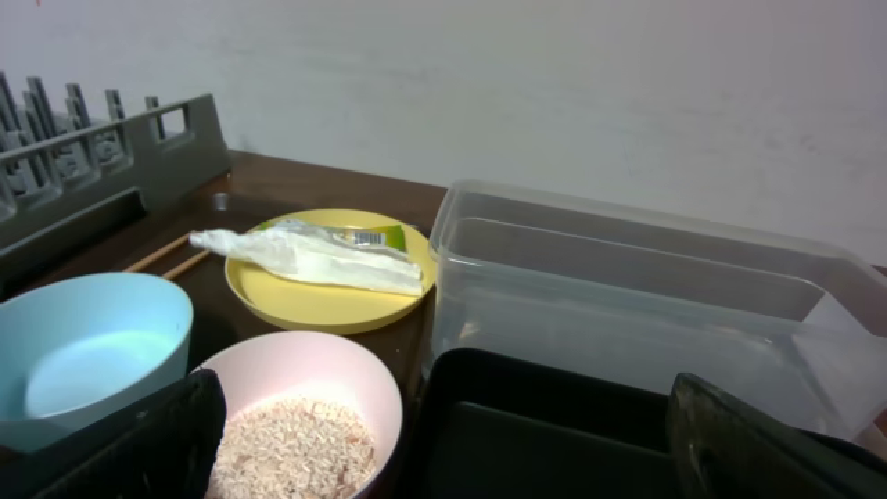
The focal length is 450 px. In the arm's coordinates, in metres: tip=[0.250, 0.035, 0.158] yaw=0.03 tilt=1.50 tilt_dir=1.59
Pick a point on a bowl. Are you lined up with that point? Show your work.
Bowl: at (97, 327)
Where the gripper would land if lowered vertically: below the image
Error right in the image ~ -0.227 m
Error up in the image ~ 0.175 m
Image right, in the arm's axes = (cos(yaw), sin(yaw)) = (cos(0.03), sin(0.03)) = (1.000, 0.030)
Image up, in the arm's axes = (-sin(yaw), cos(yaw)) = (-0.030, 1.000)
Move = error right * image right + error up * image up = -0.227 * (1.000, 0.030) + 0.175 * (-0.030, 1.000) = (-0.232, 0.168) m
New position = tip + move = (0.250, 0.035) + (-0.232, 0.168) = (0.018, 0.203) m
Length of the move = sqrt((-0.232)**2 + 0.168**2) = 0.286 m
Lined up (within 0.02 m)? 0.286 >= 0.02, so no
